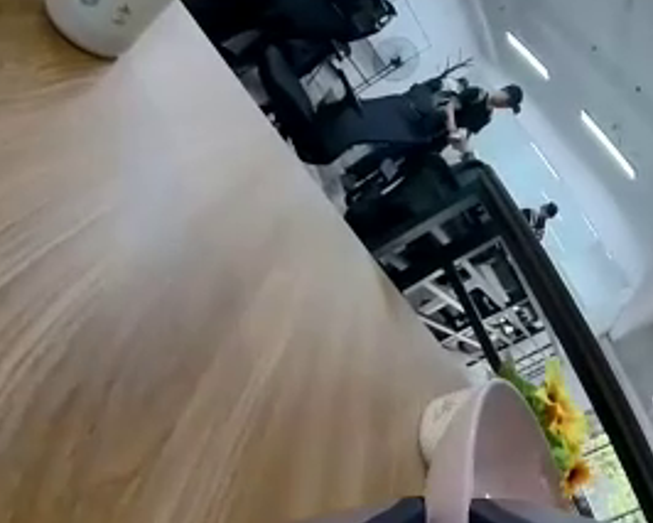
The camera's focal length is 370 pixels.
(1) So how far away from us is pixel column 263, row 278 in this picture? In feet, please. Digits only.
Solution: 1.0
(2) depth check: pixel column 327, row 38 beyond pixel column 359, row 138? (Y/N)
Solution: N
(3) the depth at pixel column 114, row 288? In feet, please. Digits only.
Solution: 0.6
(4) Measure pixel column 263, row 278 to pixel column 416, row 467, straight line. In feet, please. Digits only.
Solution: 0.7
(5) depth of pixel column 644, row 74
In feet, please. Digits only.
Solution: 10.0
